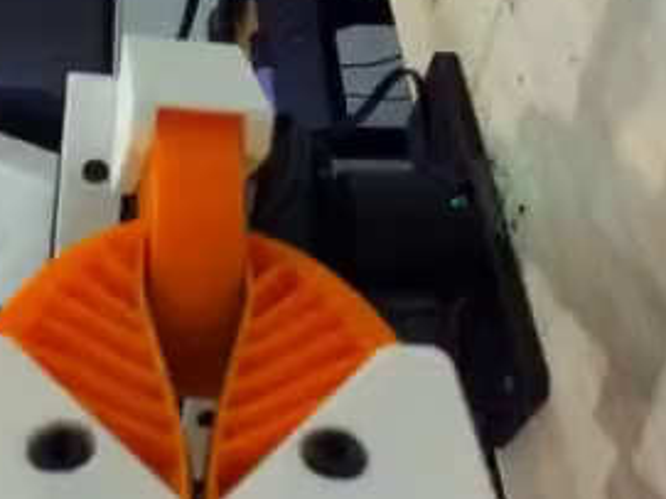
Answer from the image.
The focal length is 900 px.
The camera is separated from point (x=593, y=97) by 14.2 in.
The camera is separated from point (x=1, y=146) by 11.5 in.
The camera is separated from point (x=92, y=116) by 9.9 in.
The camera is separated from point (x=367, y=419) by 4.8 in.
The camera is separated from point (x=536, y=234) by 16.1 in.
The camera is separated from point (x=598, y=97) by 14.0 in.
